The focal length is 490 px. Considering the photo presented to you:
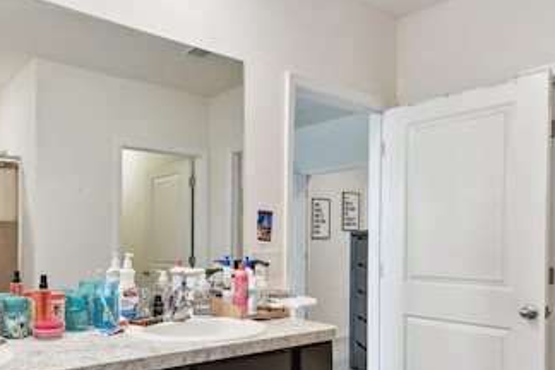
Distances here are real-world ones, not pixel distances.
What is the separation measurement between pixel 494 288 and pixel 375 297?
26.5 inches

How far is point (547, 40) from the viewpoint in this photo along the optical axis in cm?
299

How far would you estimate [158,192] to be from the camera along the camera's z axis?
2.07 m

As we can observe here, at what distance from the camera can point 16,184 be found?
5.30ft

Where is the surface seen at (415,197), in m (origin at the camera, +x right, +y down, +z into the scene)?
(0.75, 0.09, 3.03)

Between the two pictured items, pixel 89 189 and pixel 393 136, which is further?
pixel 393 136

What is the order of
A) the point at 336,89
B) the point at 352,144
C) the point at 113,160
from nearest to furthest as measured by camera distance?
the point at 113,160 < the point at 336,89 < the point at 352,144

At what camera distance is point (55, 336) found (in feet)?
4.69

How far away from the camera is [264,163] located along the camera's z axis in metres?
2.52

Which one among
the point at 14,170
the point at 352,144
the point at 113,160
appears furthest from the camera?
the point at 352,144

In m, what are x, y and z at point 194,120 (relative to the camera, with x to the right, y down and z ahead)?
(-0.39, -0.29, 2.25)

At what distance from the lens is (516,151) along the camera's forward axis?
107 inches

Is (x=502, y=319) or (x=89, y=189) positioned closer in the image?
(x=89, y=189)

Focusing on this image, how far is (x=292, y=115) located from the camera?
2683 mm

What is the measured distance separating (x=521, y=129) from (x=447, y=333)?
108 cm

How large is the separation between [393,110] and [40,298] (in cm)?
236

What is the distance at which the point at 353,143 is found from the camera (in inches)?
196

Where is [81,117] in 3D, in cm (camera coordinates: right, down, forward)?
(-77, -27, 186)

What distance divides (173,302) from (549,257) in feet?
5.91

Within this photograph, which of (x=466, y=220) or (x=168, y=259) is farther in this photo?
(x=466, y=220)

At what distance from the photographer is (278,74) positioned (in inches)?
105

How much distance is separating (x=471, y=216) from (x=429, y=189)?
28 cm

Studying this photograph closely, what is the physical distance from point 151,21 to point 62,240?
1.00 m
